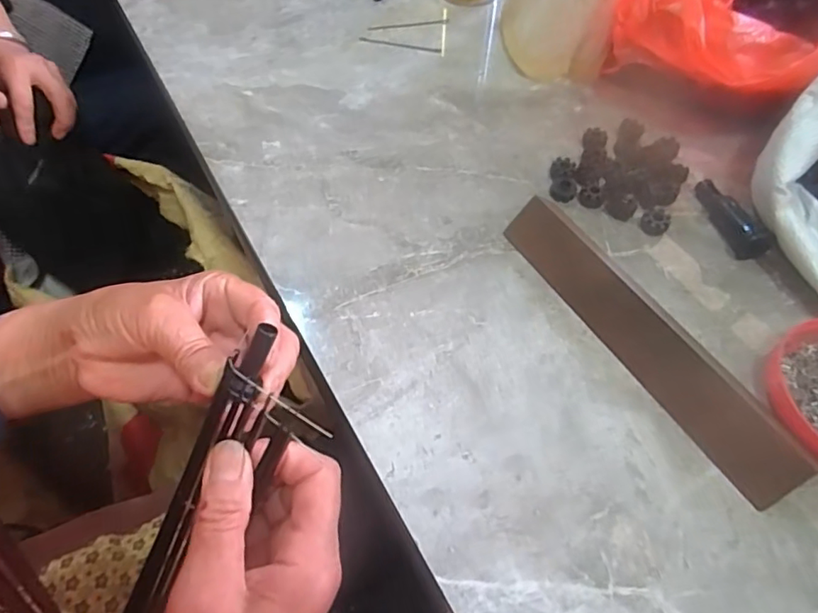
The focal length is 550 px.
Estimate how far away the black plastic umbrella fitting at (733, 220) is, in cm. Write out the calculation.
Endpoints: (705, 179), (759, 258)
True size ≈ 6.9 cm
Size in pixels = sqrt((759 - 705)^2 + (258 - 179)^2) = 96 px
Depth = focal length * true size / size in pixels = 550 * 6.9 / 96 = 39.5 cm
